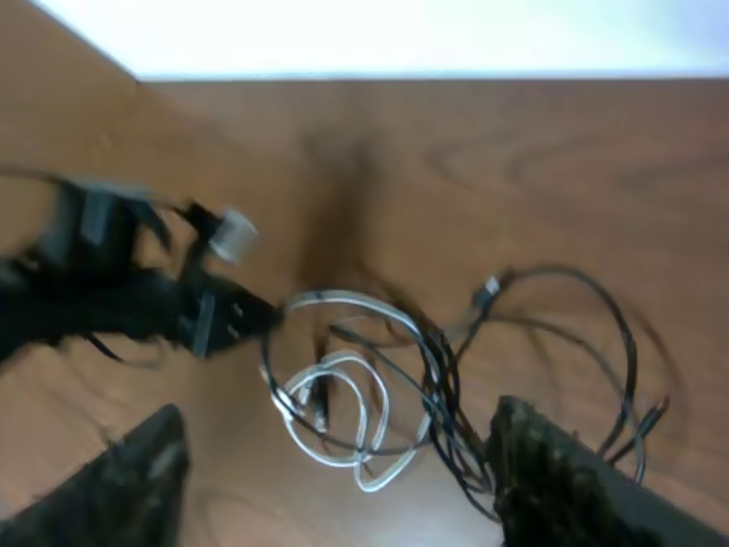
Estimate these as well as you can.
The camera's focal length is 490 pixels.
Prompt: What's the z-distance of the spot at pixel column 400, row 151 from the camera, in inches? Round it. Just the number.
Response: 23

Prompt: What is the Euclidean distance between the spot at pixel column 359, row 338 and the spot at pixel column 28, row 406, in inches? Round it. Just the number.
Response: 26

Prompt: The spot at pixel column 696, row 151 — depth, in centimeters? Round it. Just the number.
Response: 43

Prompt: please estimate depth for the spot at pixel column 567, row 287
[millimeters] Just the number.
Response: 449

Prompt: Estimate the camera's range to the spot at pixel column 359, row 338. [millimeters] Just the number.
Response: 533

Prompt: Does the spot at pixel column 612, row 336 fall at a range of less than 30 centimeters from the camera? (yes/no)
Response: No

